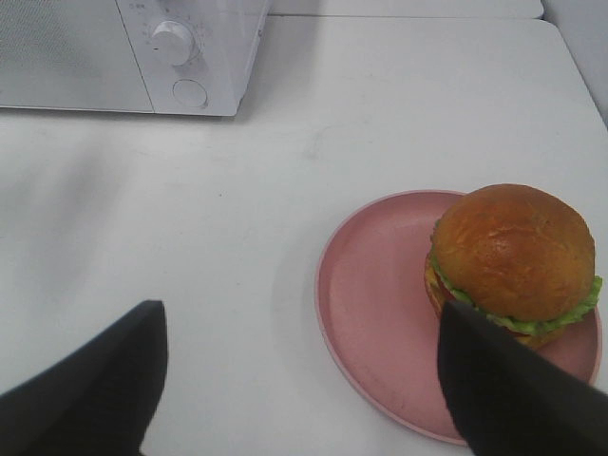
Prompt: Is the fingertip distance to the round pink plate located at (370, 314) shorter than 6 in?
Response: no

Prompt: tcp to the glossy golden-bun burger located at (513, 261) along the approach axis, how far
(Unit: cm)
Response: I'd say 16.6 cm.

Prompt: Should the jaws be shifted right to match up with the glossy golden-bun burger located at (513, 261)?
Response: yes

